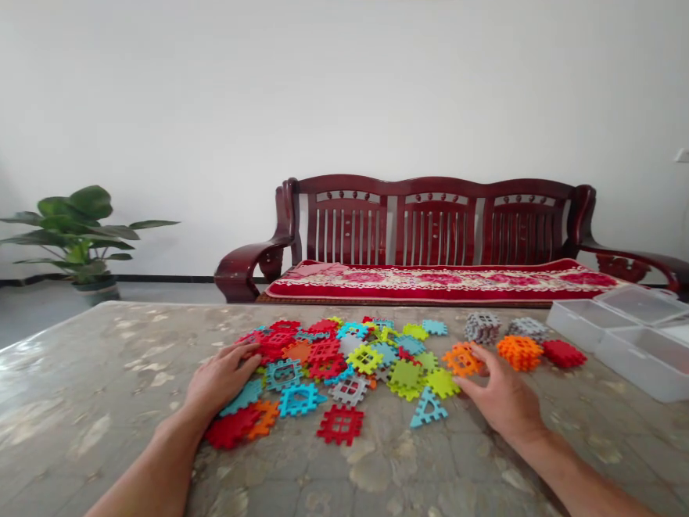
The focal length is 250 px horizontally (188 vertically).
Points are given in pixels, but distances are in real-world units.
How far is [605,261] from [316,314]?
57.43 inches

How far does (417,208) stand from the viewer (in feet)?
4.352

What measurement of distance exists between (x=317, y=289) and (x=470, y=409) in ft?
2.409

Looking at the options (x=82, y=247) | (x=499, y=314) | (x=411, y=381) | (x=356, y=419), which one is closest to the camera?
(x=356, y=419)

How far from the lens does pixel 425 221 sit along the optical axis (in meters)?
1.338

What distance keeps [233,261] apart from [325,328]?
619 millimetres

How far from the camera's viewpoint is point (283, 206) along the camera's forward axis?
4.508 feet

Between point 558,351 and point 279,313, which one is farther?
point 279,313

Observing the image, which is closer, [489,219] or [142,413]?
[142,413]

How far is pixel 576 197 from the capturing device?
1.169 metres

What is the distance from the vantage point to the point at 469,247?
52.14 inches

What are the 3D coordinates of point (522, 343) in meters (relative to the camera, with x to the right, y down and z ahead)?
(0.332, 0.210, 0.423)

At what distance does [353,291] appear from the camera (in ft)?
3.200

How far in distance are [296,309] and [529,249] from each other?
1.365m

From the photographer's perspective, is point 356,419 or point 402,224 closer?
point 356,419

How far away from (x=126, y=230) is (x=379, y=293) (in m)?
1.411

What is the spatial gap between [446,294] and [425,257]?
20.02 inches

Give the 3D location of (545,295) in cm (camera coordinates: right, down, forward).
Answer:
(79.2, 19.4, 87.2)

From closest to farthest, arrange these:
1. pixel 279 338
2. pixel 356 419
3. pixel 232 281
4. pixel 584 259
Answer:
pixel 356 419
pixel 279 338
pixel 232 281
pixel 584 259

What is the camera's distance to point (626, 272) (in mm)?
958

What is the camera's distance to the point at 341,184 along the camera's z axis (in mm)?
1328

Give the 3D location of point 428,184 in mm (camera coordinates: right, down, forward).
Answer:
(463, -545, 1286)

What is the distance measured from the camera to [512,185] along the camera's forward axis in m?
1.224
